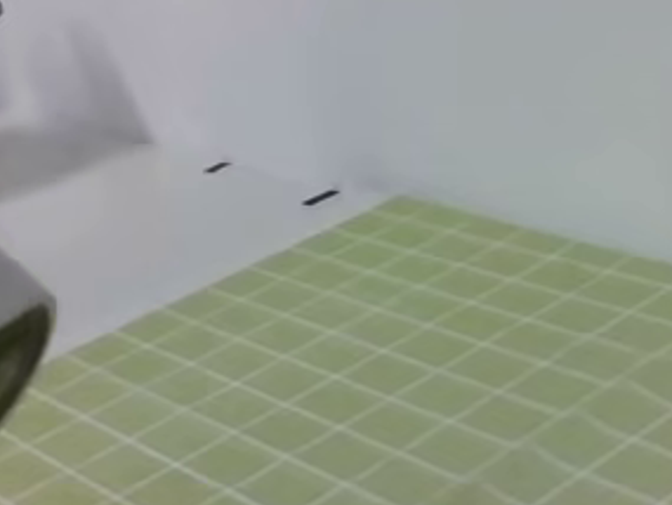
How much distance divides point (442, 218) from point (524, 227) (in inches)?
2.73

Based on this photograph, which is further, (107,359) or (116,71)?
(116,71)

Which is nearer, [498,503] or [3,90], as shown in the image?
[498,503]

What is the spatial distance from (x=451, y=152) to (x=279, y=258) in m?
0.150

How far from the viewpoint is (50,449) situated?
800mm

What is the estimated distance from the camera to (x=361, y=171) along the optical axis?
3.736 ft

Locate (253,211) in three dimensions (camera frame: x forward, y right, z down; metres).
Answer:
(1.139, -0.066, -0.033)

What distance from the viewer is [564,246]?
38.07 inches

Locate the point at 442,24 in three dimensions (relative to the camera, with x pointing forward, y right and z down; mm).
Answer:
(1012, 74, -158)

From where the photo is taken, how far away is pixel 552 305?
34.90 inches

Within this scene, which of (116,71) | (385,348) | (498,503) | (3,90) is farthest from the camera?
(3,90)

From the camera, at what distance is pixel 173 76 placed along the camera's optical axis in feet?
4.246

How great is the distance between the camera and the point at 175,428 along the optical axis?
802mm

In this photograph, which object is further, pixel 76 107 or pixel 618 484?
pixel 76 107

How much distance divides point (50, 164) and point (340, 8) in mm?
367

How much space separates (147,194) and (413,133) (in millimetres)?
258

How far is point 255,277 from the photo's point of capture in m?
0.991

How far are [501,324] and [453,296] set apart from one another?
0.190 feet

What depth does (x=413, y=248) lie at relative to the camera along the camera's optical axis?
39.47 inches

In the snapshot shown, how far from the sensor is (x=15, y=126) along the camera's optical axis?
1.456m

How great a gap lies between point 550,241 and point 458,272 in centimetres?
7.3

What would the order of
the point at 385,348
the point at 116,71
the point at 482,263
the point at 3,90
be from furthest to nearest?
the point at 3,90 → the point at 116,71 → the point at 482,263 → the point at 385,348

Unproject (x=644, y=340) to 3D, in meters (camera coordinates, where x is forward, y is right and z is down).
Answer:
(0.826, 0.178, 0.051)
